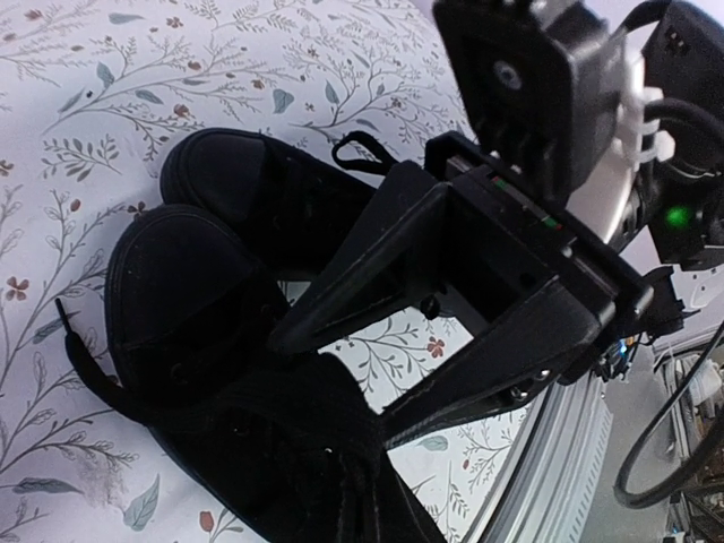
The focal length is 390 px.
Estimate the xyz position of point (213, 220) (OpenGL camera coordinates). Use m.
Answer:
(-0.069, 0.022, -0.174)

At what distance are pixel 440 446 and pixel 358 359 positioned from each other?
0.299 ft

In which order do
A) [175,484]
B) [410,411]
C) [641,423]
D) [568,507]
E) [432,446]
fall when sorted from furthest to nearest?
[641,423] → [568,507] → [432,446] → [175,484] → [410,411]

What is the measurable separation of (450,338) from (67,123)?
31.8cm

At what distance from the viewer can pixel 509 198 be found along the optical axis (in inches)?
4.76

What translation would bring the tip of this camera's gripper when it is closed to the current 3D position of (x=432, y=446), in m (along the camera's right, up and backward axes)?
(0.052, -0.075, -0.155)

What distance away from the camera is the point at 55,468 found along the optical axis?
0.123 m

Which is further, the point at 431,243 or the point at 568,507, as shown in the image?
the point at 568,507

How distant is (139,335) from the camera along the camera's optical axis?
0.141 m

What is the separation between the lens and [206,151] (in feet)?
0.609

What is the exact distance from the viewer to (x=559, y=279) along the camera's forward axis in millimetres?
102

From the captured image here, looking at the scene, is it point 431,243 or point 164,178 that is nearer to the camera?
point 431,243

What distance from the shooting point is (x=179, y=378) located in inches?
5.65

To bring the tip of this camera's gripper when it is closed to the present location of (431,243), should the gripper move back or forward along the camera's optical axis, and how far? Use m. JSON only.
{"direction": "forward", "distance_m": 0.046}

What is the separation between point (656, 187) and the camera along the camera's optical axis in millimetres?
140

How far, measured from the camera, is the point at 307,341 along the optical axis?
12.5cm

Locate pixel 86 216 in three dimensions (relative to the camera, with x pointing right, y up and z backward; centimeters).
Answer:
(-15.1, 2.8, -17.7)

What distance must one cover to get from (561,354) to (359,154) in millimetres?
265

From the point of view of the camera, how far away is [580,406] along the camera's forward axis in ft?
1.253

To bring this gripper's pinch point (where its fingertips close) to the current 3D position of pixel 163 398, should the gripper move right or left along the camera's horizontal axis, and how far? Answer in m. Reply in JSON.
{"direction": "left", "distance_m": 0.082}

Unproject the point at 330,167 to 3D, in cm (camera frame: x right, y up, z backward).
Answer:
(-1.8, 6.4, -24.5)

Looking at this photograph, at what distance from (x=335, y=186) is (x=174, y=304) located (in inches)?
4.65

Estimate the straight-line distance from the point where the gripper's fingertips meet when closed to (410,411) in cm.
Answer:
1.9

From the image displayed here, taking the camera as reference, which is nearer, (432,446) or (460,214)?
(460,214)

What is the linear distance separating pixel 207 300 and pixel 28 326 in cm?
9.9

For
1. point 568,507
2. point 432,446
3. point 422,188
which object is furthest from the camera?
point 568,507

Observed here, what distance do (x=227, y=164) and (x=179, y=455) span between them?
0.144 m
